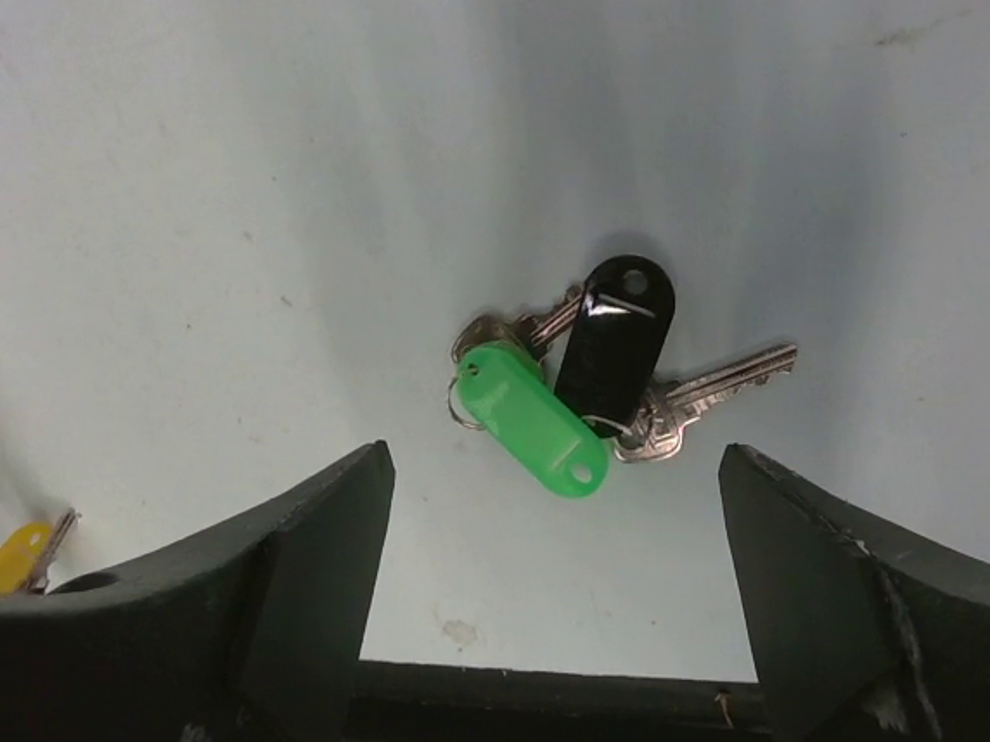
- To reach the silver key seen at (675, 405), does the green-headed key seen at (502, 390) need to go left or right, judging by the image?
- right
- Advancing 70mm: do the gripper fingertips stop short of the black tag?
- nope
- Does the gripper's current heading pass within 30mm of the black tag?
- yep
